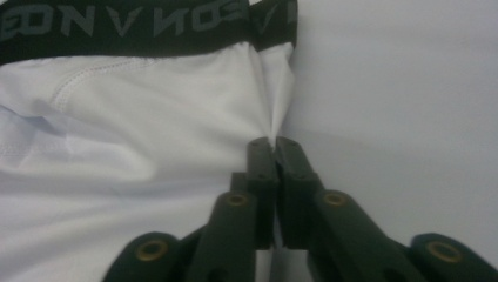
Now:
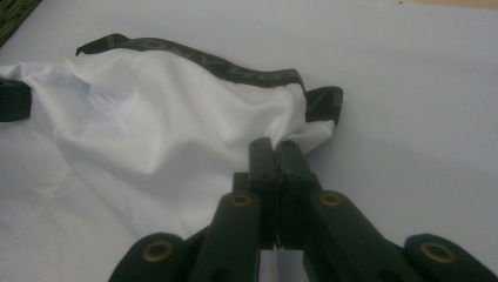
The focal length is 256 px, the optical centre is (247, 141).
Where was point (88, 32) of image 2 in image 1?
out of view
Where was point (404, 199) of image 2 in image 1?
[351, 99]
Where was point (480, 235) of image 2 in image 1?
[431, 121]
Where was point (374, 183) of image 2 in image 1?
[318, 89]
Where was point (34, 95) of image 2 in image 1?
out of view
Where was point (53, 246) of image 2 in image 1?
out of view
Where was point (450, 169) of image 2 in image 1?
[395, 61]
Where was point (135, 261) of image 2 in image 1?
on the gripper
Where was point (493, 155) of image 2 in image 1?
[436, 40]
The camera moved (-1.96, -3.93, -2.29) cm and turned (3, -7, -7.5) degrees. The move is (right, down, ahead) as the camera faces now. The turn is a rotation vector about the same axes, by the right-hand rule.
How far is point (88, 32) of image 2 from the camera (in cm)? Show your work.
Same point in image 1: out of view, so can't triangulate
Estimated depth ≈ 26.6 cm
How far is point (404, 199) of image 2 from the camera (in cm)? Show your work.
Same point in image 1: (351, 99)
Lens distortion: small
Corrected for the turn = (351, 99) rotated by (-3, 7, 7.5) degrees = (393, 127)
Parallax in y = 127 − 199 = -72 px
Pixels from centre = 127 − 141 = -14 px
Depth = (focal length × move down − pixels from centre × move ahead) ÷ parallax = (256 × (-3.93) − (-14) × (-2.29)) ÷ (-72) = (-1006.08 − 32.06) ÷ (-72) = -1038.14 ÷ (-72) = 14.4 cm
